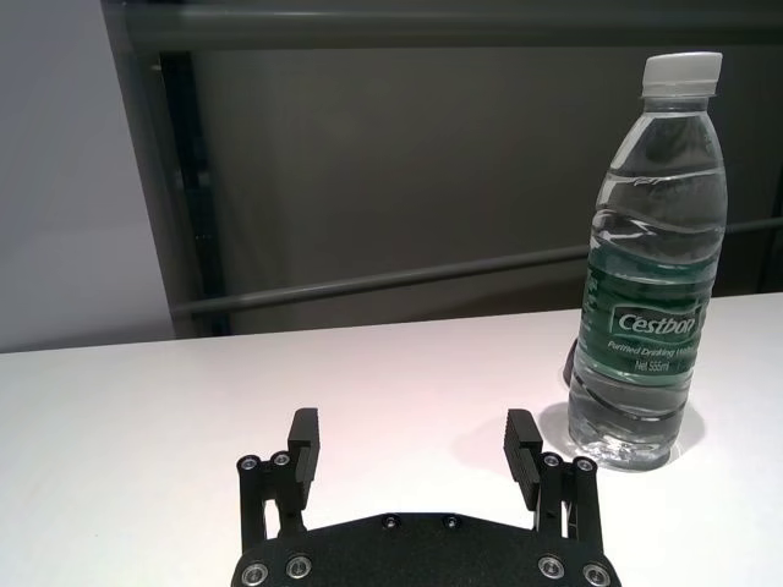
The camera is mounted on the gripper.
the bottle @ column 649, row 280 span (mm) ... 222
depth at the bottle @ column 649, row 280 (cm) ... 23.8
